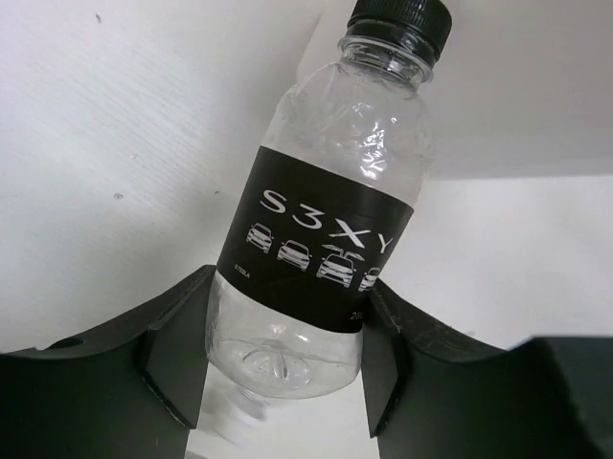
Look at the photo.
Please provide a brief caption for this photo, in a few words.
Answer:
Gripper holding a labelled clear bottle
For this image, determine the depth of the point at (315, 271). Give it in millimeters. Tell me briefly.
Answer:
About 104mm from the camera.
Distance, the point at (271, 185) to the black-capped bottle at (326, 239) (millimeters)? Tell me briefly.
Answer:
Straight line: 21mm.
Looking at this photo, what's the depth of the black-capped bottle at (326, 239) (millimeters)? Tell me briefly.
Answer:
103mm, roughly.
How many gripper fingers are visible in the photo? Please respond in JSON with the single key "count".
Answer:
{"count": 2}
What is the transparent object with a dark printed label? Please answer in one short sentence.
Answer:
It is a plastic bottle.
